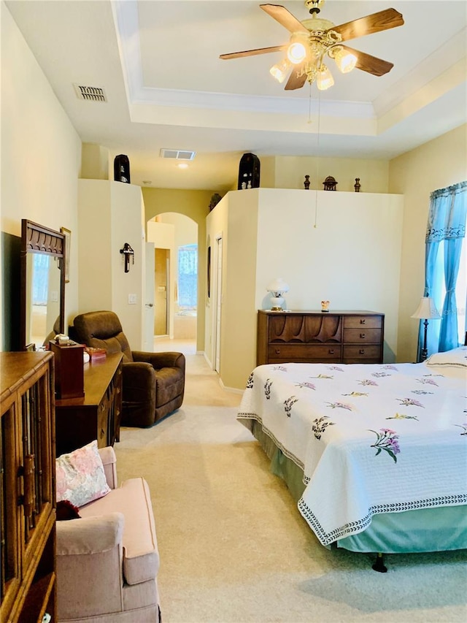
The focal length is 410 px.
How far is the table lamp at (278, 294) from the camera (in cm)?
480.9
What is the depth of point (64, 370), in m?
2.344
